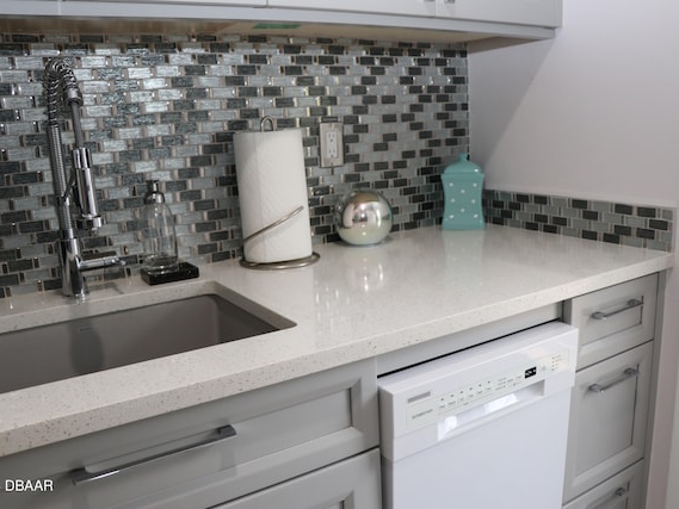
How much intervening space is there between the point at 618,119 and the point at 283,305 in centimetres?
100

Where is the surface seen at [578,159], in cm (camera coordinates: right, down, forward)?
(66, -26, 164)

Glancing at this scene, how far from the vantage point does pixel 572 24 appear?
160 cm

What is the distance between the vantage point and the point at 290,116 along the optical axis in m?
1.62

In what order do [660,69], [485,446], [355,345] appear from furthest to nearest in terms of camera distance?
[660,69] > [485,446] > [355,345]

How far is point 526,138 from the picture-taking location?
1777mm

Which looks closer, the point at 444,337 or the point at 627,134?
the point at 444,337

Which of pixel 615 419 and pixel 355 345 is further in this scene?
pixel 615 419

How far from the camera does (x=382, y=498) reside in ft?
3.54

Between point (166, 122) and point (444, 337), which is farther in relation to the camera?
point (166, 122)

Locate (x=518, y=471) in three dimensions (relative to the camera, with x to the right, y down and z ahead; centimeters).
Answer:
(37, 45, 123)

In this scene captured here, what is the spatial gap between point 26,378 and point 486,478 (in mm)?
961

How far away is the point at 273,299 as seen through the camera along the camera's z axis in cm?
123

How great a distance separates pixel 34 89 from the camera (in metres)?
1.28

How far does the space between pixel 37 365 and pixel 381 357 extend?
0.74 meters

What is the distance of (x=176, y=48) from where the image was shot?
1440 millimetres

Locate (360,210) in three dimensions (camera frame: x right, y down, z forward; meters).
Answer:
(0.06, -0.12, 1.63)

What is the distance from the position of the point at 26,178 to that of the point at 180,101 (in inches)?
15.6

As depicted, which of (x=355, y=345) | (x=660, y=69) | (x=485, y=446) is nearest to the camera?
(x=355, y=345)

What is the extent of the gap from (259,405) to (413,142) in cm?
116

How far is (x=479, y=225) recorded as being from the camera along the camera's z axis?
187 cm

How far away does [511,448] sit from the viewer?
1.20 meters

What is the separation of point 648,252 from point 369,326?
0.85 meters
